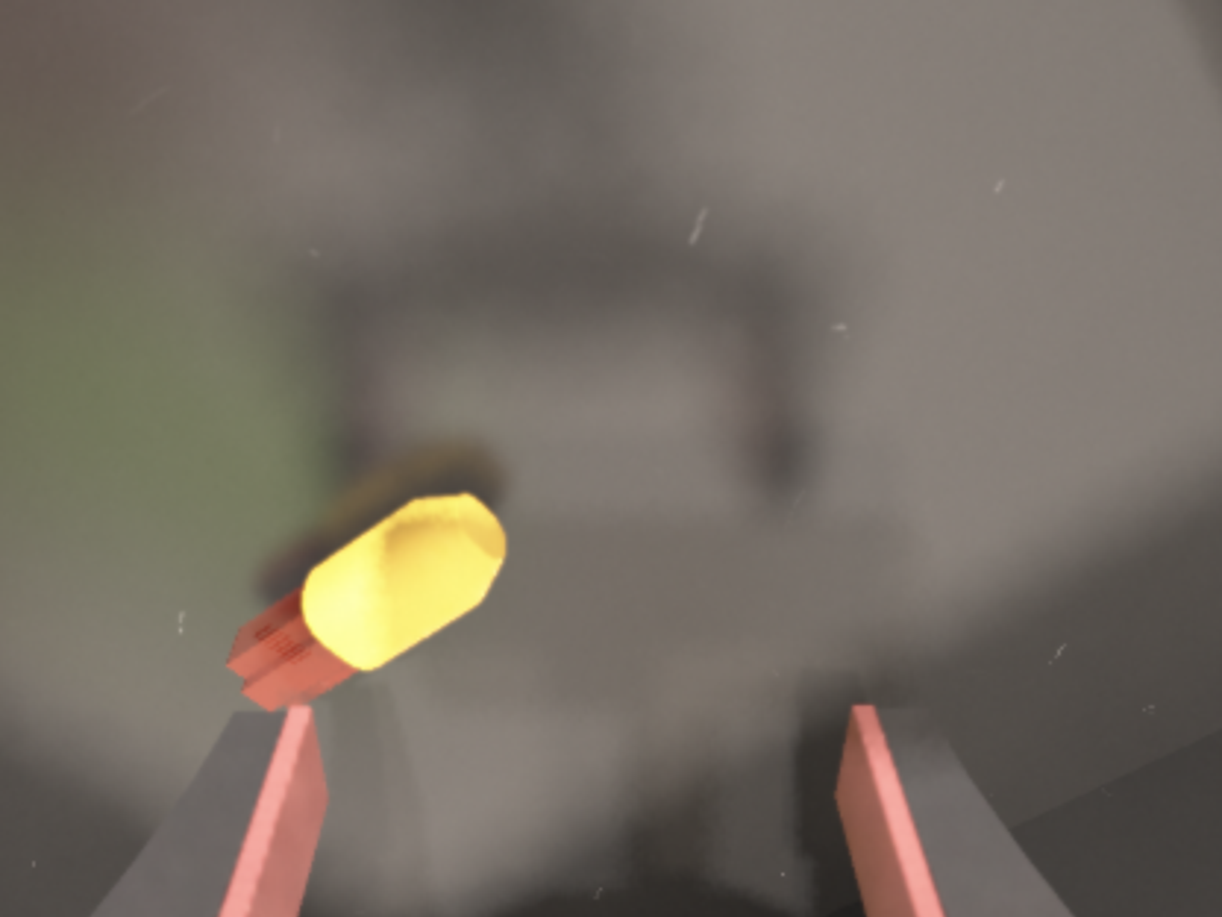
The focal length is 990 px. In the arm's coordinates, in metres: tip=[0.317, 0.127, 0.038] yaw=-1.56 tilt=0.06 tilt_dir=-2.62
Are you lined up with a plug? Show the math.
Plug: at (371, 601)
Going straight down, the gripper lands at: (578, 596)
Gap right in the image: about -0.025 m
Gap up in the image: about 0.012 m
Image right, in the arm's axes = (cos(yaw), sin(yaw)) = (cos(-1.56), sin(-1.56)) = (0.011, -1.000)
Image up, in the arm's axes = (-sin(yaw), cos(yaw)) = (1.000, 0.011)
Move = gap right * image right + gap up * image up = -0.025 * (0.011, -1.000) + 0.012 * (1.000, 0.011) = (0.012, 0.025) m
Target = tip + move = (0.317, 0.127) + (0.012, 0.025) = (0.329, 0.152) m
Length of the move = sqrt(0.012^2 + 0.025^2) = 0.028 m
Lined up (within 0.02 m)? 0.028 >= 0.02, so no
